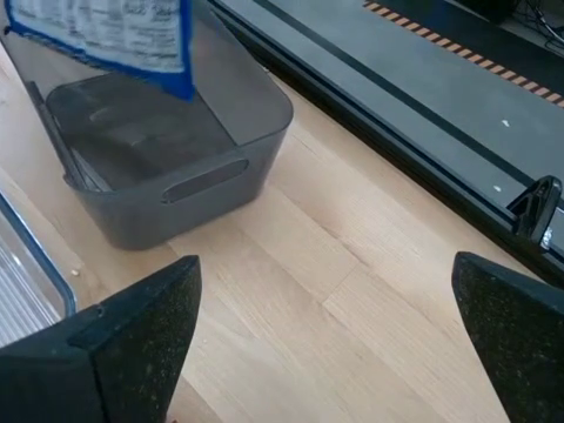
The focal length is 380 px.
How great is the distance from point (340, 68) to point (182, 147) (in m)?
1.650

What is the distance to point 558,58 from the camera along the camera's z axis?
2196 millimetres

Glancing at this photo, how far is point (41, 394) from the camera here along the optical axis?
0.161 feet

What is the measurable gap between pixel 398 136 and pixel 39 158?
29.2 centimetres

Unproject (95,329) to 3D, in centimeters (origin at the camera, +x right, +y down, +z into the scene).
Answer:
(-3.2, 2.0, 6.6)

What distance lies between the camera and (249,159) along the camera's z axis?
24.5 cm

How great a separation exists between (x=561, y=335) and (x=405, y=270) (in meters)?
0.223

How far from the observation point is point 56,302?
23.8cm

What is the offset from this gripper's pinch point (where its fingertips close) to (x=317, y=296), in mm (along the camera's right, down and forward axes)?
(12, 41, 157)

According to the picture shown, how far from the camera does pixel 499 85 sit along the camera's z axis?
1953mm

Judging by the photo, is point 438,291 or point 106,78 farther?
point 106,78

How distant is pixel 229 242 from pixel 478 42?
240.4 cm

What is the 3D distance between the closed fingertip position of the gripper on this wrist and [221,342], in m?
0.154

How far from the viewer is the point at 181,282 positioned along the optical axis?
0.091 metres

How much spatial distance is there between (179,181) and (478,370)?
0.231 meters

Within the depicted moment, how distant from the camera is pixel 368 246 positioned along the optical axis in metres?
0.294

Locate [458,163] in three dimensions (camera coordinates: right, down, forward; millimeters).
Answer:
(744, -201, 1586)

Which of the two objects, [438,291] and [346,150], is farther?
[346,150]

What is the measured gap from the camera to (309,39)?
189.2 cm

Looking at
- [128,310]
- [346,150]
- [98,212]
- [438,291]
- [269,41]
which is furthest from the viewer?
[269,41]

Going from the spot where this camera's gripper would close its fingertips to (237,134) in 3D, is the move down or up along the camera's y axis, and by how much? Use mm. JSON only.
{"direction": "up", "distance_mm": 83}

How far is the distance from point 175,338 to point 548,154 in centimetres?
207.3

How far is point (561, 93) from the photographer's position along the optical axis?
6.581 ft

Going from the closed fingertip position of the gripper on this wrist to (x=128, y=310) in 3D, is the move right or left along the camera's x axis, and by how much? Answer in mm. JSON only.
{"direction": "left", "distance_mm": 42}

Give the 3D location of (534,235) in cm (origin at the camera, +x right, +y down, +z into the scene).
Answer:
(19.6, 1.9, 29.0)

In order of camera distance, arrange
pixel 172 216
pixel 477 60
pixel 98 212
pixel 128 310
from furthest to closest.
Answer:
pixel 477 60 > pixel 172 216 > pixel 98 212 > pixel 128 310

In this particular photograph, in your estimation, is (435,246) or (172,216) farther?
(435,246)
